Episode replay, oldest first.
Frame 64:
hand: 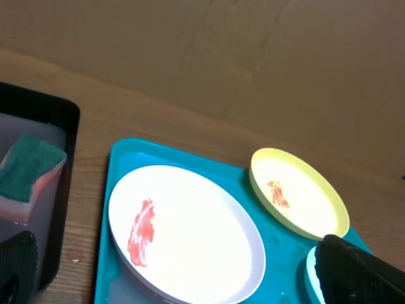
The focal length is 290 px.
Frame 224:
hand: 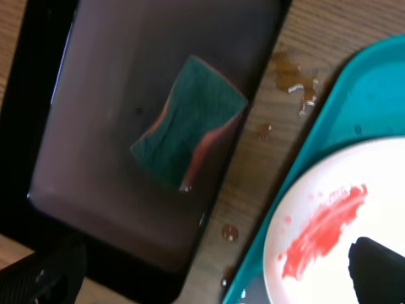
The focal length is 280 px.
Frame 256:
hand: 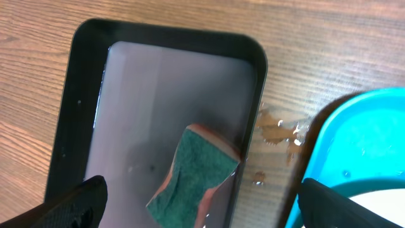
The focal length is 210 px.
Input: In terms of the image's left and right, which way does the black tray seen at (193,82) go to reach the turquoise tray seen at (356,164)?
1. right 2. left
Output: 1
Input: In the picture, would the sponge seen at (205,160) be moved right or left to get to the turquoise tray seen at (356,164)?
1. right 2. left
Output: 1
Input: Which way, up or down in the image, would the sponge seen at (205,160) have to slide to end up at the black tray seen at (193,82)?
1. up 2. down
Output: 1
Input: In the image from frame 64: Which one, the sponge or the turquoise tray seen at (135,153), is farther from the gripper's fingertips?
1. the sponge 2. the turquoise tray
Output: 2
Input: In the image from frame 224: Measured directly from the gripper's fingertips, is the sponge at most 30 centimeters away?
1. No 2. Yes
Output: 2
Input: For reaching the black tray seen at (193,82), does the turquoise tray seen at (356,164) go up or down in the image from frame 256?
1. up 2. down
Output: 1
